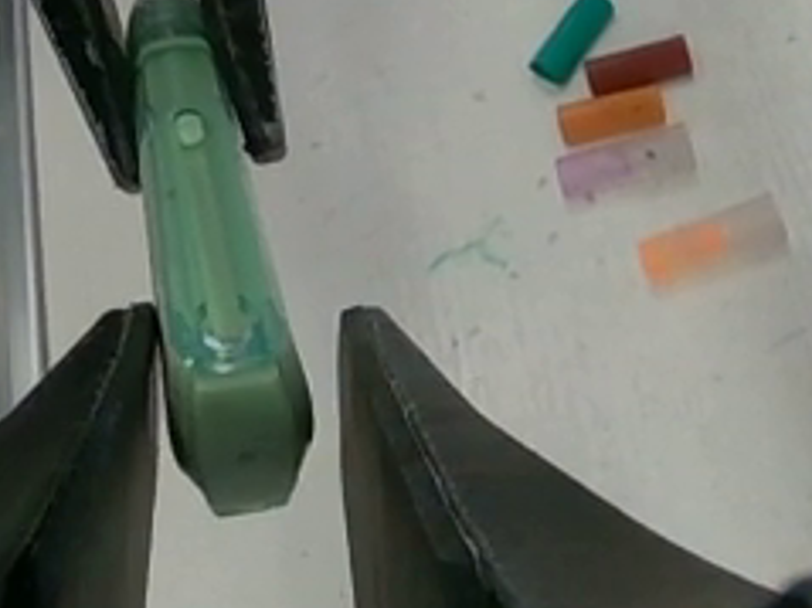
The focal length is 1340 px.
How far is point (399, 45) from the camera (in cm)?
44.3
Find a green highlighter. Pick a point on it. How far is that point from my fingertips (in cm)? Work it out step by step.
Where the fingertips would meet: pixel (245, 270), depth: about 14.9 cm
Green highlighter: pixel (236, 378), depth: about 12.9 cm
Forward = object depth - fingertip depth = 12.9 - 14.9 = -2.0 cm
Right of the fingertips: about -0.1 cm
Down from the fingertips: about 0.8 cm
Distance = sqrt(forward^2 + right^2 + down^2) = sqrt((-2.0)^2 + (-0.1)^2 + 0.8^2) = 2.2 cm
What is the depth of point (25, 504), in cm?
8.7
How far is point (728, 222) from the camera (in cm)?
36.5
